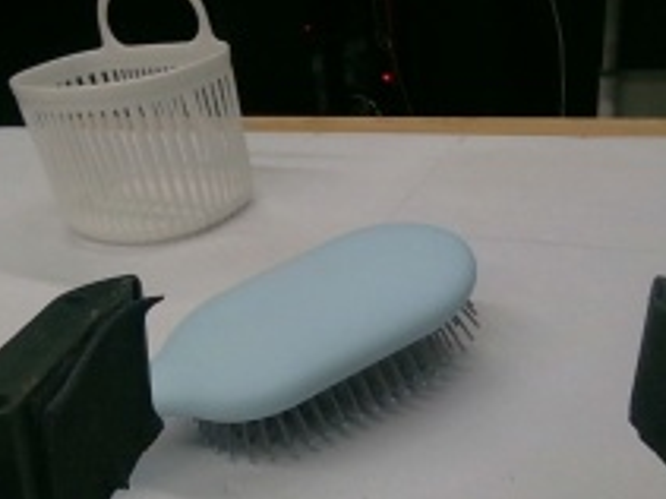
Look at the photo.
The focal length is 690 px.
**What is the distance between the spot at <579, 131> and the spot at <408, 244>, measured point to point?
A: 3 in B: 12 in C: 5 in D: 1 in**
B

**Figure out whether the spot at <301, 431> or the spot at <579, 131> is nearer the camera.
A: the spot at <301, 431> B: the spot at <579, 131>**
A

**What's nearer the camera in this picture, the spot at <408, 244> or the spot at <77, 333>?
A: the spot at <77, 333> B: the spot at <408, 244>**
A

